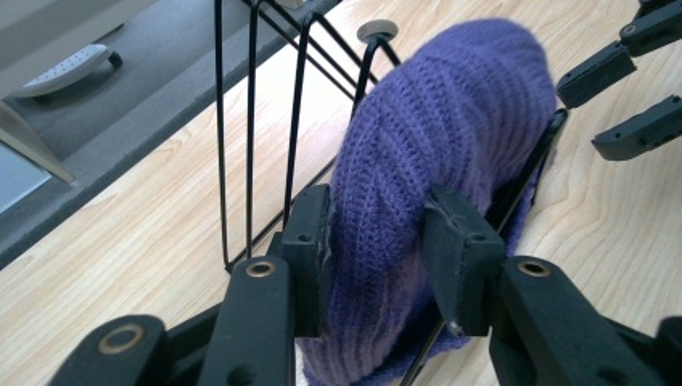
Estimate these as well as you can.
Question: Give the depth of point (158, 306) relative to the camera. Round it. Reply in plain English.
Answer: Estimated at 0.27 m.

Question: Can you see whether point (45, 338) or point (317, 274) is farther from the camera? Reply in plain English.
Answer: Point (45, 338) is further.

Question: What's the straight distance from point (158, 306) over to point (110, 298)? Round it. Reply in plain English.
Answer: About 0.05 m apart.

Question: How far back from the lens is point (391, 256)? Round it. Reply in plain English.
Answer: About 0.10 m from the camera.

Question: Is point (110, 298) nearer than 0.5 m to the camera or not?
Answer: yes

Question: Is point (404, 185) nearer the camera than point (335, 145), or is it the reverse? Reply in plain English.
Answer: That would be point (404, 185).

